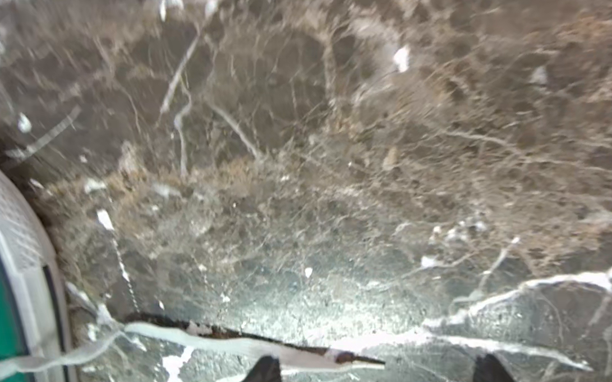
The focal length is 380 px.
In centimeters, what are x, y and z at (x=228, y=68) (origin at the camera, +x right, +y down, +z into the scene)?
(-3.9, -6.1, 20.8)

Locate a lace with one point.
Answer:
(214, 341)

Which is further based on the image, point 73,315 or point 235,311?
point 73,315

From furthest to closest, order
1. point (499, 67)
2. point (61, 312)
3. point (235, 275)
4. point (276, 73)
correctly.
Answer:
point (61, 312) > point (235, 275) > point (276, 73) > point (499, 67)

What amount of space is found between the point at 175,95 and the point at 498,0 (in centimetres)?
17.4

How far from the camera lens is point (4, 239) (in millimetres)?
237

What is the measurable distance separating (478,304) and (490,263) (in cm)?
2.3

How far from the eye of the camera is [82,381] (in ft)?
0.894

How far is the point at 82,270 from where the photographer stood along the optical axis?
0.256 m

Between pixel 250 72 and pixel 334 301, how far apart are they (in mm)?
125

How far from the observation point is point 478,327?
196mm

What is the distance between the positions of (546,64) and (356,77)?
9.4 cm

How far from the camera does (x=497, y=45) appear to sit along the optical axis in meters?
0.167

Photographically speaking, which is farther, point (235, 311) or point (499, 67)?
point (235, 311)

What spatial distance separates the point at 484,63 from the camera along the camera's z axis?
17.0 centimetres

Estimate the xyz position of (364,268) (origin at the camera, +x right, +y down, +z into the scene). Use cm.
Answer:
(3.3, 3.9, 20.7)

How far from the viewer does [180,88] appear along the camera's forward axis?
0.217m

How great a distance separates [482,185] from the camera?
0.181 metres
